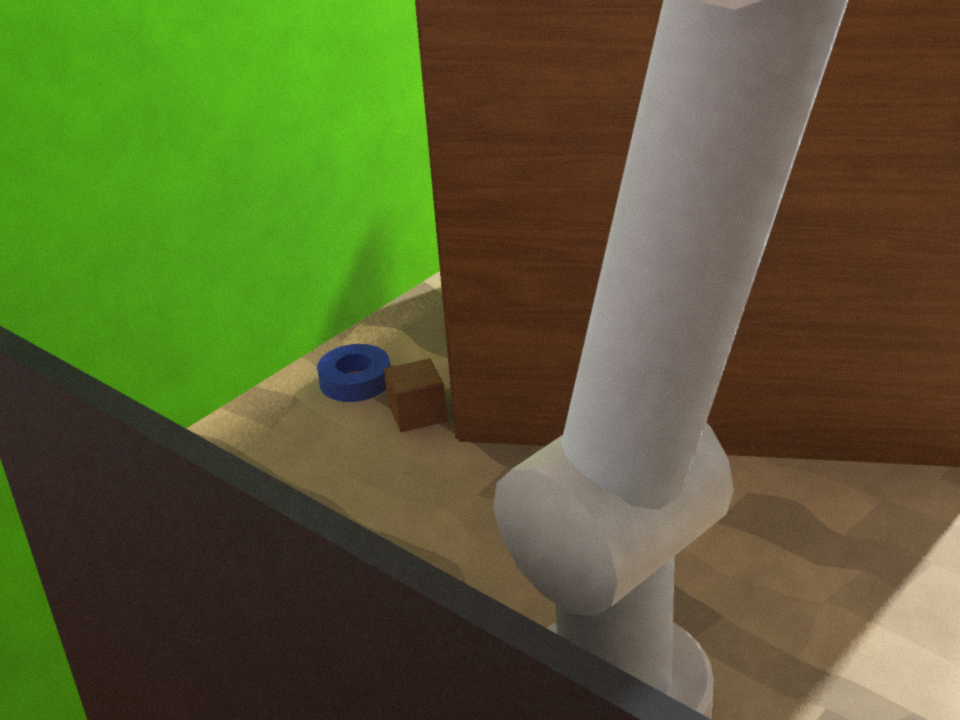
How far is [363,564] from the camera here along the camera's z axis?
73.0 centimetres

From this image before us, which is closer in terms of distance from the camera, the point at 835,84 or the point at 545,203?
the point at 835,84

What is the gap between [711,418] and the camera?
3.479 feet

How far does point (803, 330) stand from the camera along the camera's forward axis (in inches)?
39.44

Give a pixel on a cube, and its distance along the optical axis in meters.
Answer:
(415, 395), 1.114 meters

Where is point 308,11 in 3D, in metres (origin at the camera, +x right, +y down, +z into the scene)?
(-0.187, -0.380, 1.455)

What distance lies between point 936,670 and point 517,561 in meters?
0.31

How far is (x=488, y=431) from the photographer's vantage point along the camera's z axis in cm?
110.5

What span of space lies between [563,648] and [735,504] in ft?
1.30

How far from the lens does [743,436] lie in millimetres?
1065

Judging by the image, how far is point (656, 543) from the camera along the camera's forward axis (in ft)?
2.39

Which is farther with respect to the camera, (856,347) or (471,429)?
(471,429)

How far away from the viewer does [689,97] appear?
0.55 metres

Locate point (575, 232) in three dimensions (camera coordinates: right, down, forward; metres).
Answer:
(0.071, -0.094, 0.987)

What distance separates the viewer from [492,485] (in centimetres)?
106.5

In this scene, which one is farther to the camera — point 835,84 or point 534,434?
point 534,434

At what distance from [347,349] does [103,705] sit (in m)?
0.37

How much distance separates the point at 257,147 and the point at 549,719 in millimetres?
931
